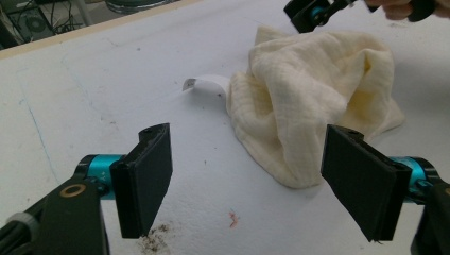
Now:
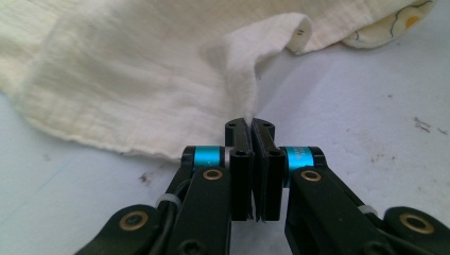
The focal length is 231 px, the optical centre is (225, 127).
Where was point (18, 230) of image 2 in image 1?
[162, 103]
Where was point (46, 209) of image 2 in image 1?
[173, 99]
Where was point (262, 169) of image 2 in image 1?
on the gripper
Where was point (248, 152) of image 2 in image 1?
on the gripper
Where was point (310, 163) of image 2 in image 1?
on the gripper
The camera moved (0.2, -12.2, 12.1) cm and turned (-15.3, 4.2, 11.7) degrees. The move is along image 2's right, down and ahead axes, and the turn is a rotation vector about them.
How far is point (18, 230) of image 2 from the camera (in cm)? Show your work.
In image 1: (162, 103)
Lens distortion: small
With the camera's turn undone = (162, 103) rotated by (15.3, -4.2, -11.7) degrees = (129, 53)
Shift in y = 53 - 230 = -177 px
Pixels from centre = 53 - 127 = -74 px
Depth = (focal length * move down - pixels from centre * move ahead) / shift = (231 * (-12.2) - (-74) * 12.1) / (-177) = (-2818.2 - (-895.4)) / (-177) = -1922.8 / (-177) = 10.9 cm
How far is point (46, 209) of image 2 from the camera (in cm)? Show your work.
In image 1: (173, 99)
Lens distortion: small
With the camera's turn undone = (173, 99) rotated by (15.3, -4.2, -11.7) degrees = (139, 46)
Shift in y = 46 - 209 = -163 px
Pixels from centre = 46 - 127 = -81 px
Depth = (focal length * move down - pixels from centre * move ahead) / shift = (231 * (-12.2) - (-81) * 12.1) / (-163) = (-2818.2 - (-980.1)) / (-163) = -1838.1 / (-163) = 11.3 cm
